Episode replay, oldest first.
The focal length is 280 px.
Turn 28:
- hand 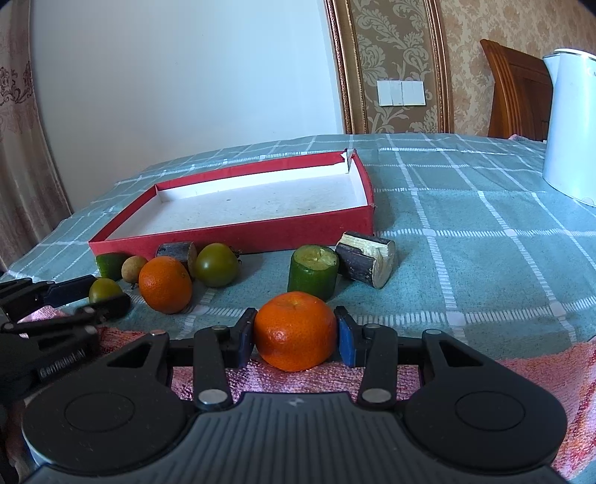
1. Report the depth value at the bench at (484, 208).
around 25.9 cm
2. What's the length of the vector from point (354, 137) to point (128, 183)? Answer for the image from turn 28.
around 59.6 cm
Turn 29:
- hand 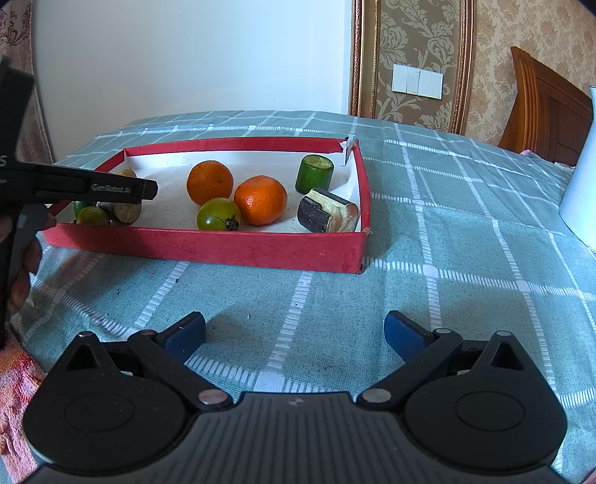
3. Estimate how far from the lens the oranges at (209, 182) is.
around 23.1 cm
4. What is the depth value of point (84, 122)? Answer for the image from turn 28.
around 80.8 cm
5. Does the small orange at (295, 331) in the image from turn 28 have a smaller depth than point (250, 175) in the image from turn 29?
yes
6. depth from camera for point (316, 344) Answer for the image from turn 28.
around 11.5 cm
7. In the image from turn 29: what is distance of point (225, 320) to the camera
around 15.8 cm
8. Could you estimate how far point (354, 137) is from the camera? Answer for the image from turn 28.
around 61.0 cm
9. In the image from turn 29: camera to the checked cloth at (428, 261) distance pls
around 19.8 cm
